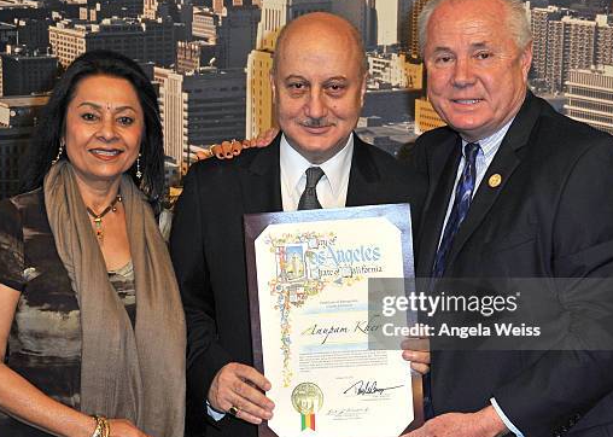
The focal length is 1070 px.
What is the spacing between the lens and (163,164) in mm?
3101

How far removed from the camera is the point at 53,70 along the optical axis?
4867 mm

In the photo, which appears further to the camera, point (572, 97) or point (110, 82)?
point (572, 97)

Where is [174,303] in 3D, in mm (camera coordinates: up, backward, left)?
(-227, -2858, 353)

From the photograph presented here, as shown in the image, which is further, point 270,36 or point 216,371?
point 270,36

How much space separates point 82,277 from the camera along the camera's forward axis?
8.98 feet

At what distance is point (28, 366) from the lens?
8.97 ft

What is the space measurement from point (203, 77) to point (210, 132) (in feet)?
0.84

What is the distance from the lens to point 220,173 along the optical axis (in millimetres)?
2869

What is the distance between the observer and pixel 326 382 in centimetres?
264

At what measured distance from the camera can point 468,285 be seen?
8.66 ft

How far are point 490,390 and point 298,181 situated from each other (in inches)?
29.0

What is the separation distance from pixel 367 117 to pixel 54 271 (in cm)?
255

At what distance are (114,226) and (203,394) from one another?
1.74 feet

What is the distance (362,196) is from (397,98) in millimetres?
2192

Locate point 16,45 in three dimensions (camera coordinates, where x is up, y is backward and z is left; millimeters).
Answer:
(793, -4898, 1328)

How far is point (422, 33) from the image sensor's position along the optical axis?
2849 millimetres

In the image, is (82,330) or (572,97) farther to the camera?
(572,97)

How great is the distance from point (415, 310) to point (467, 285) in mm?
142

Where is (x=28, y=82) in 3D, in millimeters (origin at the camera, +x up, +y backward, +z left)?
(617, -4862, 1264)

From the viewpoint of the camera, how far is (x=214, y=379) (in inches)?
108
